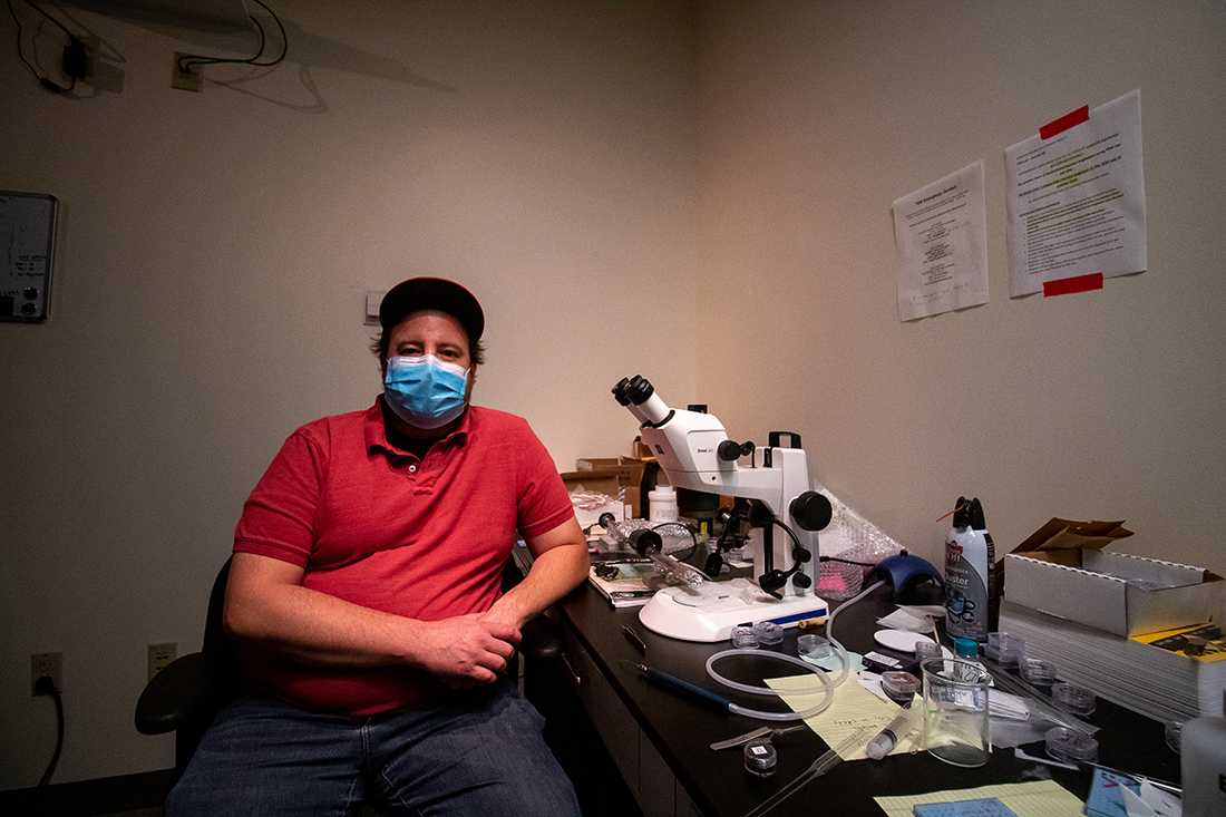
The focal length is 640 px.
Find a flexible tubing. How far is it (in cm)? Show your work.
Pixel: (774, 692)
Edges: (707, 672), (834, 693)
Size in the image = √((834 − 707)² + (693 − 672)²) = 129 px
Real size ≈ 14.6 cm
Depth = focal length × real size ÷ size in the image = 640 × 14.6 ÷ 129 = 72.4 cm
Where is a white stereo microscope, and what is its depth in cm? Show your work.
Pixel: (768, 511)
Edges: (640, 376), (782, 625)
Size in the image = √((782 − 640)² + (625 − 376)²) = 287 px
Real size ≈ 42.7 cm
Depth = focal length × real size ÷ size in the image = 640 × 42.7 ÷ 287 = 95.2 cm
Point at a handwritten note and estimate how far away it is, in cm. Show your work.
Pixel: (848, 715)
Edges: (767, 682), (921, 739)
Size in the image = √((921 − 767)² + (739 − 682)²) = 164 px
Real size ≈ 17.5 cm
Depth = focal length × real size ÷ size in the image = 640 × 17.5 ÷ 164 = 68.3 cm
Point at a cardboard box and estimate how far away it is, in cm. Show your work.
Pixel: (1105, 581)
Edges: (1004, 558), (1217, 605)
Size in the image = √((1217 − 1004)² + (605 − 558)²) = 218 px
Real size ≈ 26.2 cm
Depth = focal length × real size ÷ size in the image = 640 × 26.2 ÷ 218 = 76.9 cm
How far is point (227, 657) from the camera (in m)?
0.97
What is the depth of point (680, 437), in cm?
93.8
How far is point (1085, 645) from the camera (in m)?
0.75
